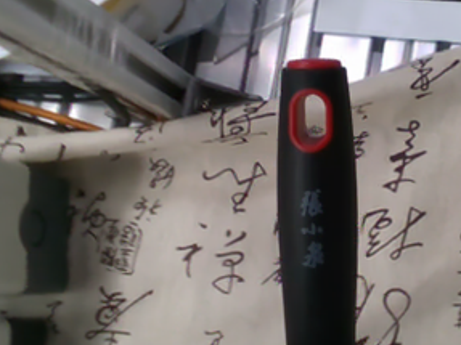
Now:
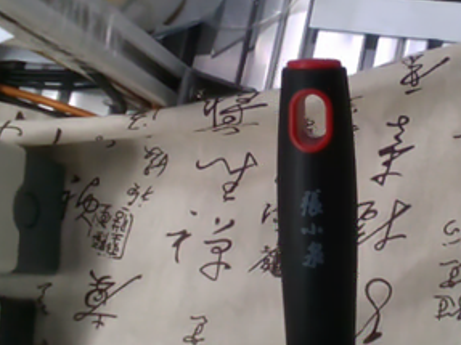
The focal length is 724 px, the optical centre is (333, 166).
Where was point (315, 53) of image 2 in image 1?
[319, 56]
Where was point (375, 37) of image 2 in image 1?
[381, 40]
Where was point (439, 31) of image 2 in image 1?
[447, 32]
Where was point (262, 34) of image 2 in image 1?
[265, 39]
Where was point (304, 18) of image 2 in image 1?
[308, 22]
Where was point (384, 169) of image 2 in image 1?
[397, 175]
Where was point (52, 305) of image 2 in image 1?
[62, 324]
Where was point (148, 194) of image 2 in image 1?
[156, 208]
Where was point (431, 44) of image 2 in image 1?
[439, 46]
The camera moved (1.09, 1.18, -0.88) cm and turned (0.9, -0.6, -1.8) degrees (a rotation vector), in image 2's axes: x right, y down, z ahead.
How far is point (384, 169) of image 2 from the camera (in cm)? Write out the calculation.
Same point in image 1: (397, 175)
Lens distortion: small
Without the rotation = (397, 175) rotated by (-0.9, 0.6, 1.8) degrees = (404, 189)
Shift in x = 404 - 384 = 20 px
Pixels from centre = 404 - 333 = 71 px
Depth = (focal length × move right - pixels from centre × move ahead) / shift = (724 × 1.09 - 71 × (-0.88)) / 20 = (789.16 - (-62.48)) / 20 = 851.64 / 20 = 42.6 cm
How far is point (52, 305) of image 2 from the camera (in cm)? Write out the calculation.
Same point in image 1: (62, 324)
Lens distortion: small
Without the rotation = (62, 324) rotated by (-0.9, 0.6, 1.8) degrees = (65, 327)
Shift in y = 327 - 305 = 22 px
Pixels from centre = 327 - 166 = 161 px
Depth = (focal length × move down - pixels from centre × move ahead) / shift = (724 × 1.18 - 161 × (-0.88)) / 22 = (854.32 - (-141.68)) / 22 = 996 / 22 = 45.3 cm
